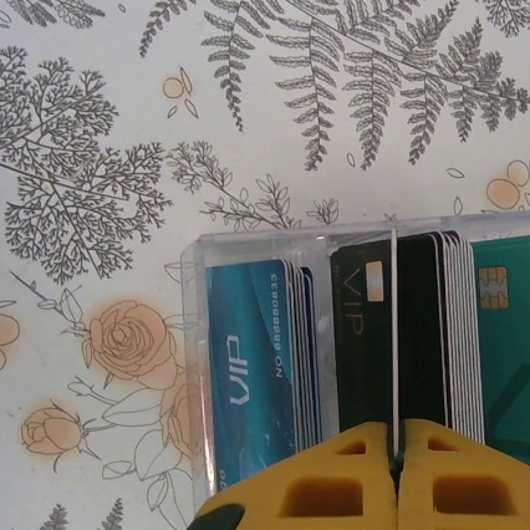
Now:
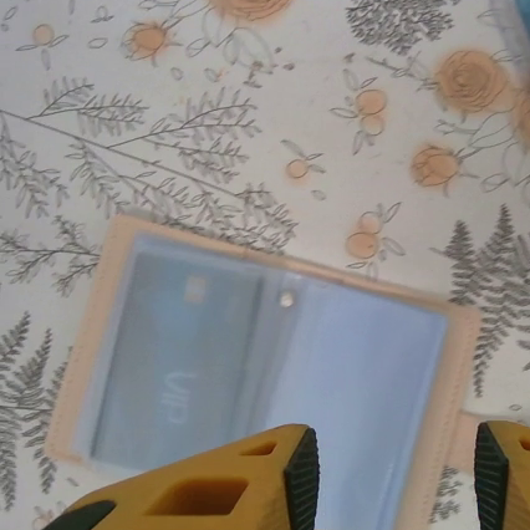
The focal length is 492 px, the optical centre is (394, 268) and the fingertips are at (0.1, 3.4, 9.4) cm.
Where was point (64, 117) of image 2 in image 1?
out of view
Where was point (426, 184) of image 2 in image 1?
[33, 450]
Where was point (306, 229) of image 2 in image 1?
out of view
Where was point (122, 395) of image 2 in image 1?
out of view
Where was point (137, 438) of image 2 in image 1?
out of view
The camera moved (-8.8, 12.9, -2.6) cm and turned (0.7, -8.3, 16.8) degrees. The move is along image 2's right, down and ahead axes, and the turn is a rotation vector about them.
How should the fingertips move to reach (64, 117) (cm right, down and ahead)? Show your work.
Match in image 1: out of view, so can't triangulate
Depth ≈ 21.6 cm
Right of the camera ≈ -14.7 cm
Down from the camera ≈ -6.7 cm
Offset = (right, down, depth) - fingertips = (-14.7, -6.7, 21.6) - (0.1, 3.4, 9.4) = (-14.8, -10.1, 12.2) cm
Is that point where the fingertips would close? no
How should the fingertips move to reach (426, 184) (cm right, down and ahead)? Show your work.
Match in image 1: (33, 450)
Lens distortion: small
With the camera's turn undone = (33, 450) rotated by (-0.7, 8.3, -16.8) degrees = (192, 522)
Parallax in y = 522 - 184 = 338 px
Pixels from centre = 522 - 268 = 254 px
Depth = (focal length * move down - pixels from centre * move ahead) / parallax = (492 * 12.9 - 254 * (-2.6)) / 338 = (6346.8 - (-660.4)) / 338 = 7007.2 / 338 = 20.7 cm
Right of the camera = (x - centre x) * depth / focal length = (426 - 394) * 20.7 / 492 = 1.3 cm
Down from the camera = (y - centre y) * depth / focal length = (184 - 268) * 20.7 / 492 = -3.5 cm
Offset = (right, down, depth) - fingertips = (1.3, -3.5, 20.7) - (0.1, 3.4, 9.4) = (1.2, -6.9, 11.3) cm
Is that point where the fingertips would close? no
